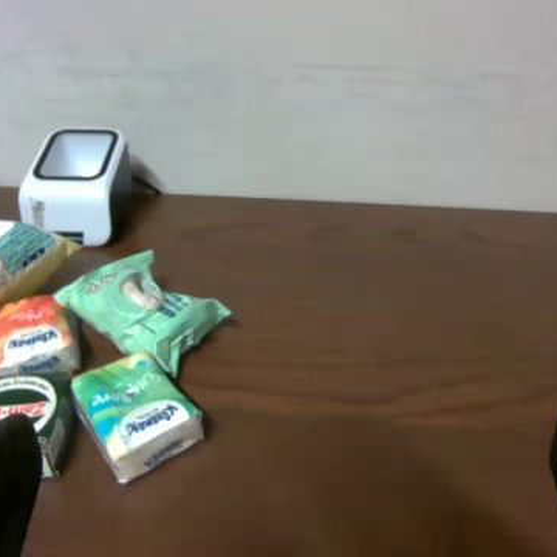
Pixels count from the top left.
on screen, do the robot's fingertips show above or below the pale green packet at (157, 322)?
The robot's fingertips appear below the pale green packet at (157, 322) in the picture.
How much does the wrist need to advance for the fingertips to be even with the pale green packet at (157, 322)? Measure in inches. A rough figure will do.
The pale green packet at (157, 322) is 9 in ahead.
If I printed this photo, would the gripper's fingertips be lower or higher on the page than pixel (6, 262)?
The gripper's fingertips are lower in the photo.
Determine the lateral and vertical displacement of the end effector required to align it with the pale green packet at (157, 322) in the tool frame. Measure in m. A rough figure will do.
Aligning the claw with the pale green packet at (157, 322) in the gripper's frame takes 0.09 m to the left and 0.10 m down.
